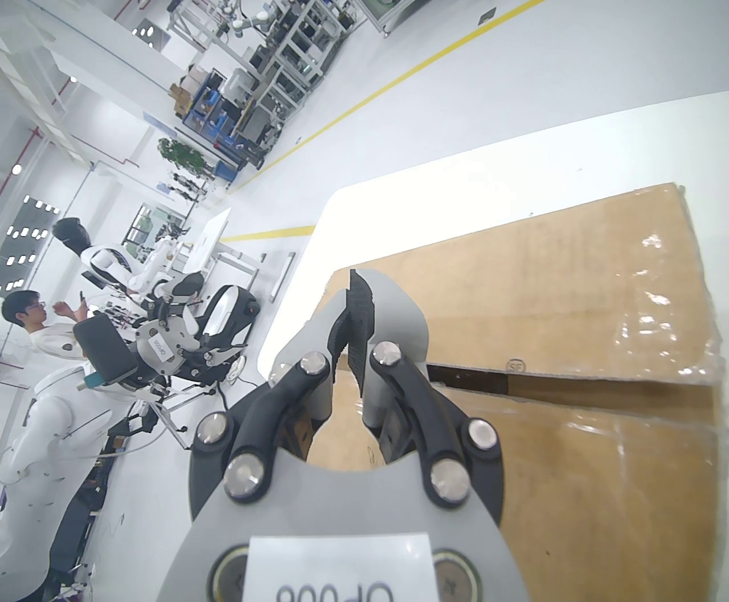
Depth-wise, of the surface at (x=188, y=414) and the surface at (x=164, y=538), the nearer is the surface at (x=164, y=538).
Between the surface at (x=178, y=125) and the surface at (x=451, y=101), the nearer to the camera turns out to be the surface at (x=451, y=101).
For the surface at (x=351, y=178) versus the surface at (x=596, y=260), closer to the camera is the surface at (x=596, y=260).
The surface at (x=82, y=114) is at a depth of 5.85 metres.
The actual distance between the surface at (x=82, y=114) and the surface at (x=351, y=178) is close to 8.05 metres.
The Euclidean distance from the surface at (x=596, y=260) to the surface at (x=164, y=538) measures 3.28 metres.
